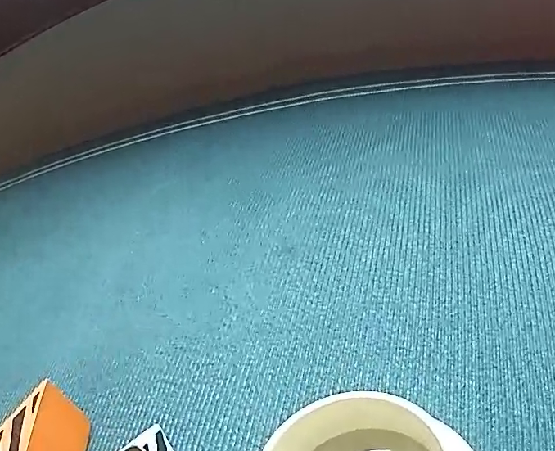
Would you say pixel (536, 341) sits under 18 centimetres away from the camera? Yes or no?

Yes.

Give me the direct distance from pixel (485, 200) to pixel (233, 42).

Roughly 291 millimetres in a straight line.

